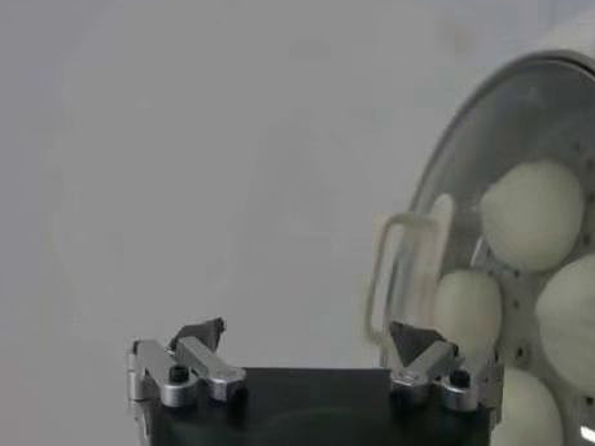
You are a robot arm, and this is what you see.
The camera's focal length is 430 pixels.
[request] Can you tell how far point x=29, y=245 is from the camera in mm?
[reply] 553 mm.
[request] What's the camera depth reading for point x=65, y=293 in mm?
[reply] 551 mm.
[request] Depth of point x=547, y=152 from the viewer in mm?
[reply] 314 mm.
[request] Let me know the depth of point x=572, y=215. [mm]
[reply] 283 mm.
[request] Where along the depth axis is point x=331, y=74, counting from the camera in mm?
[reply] 576 mm.
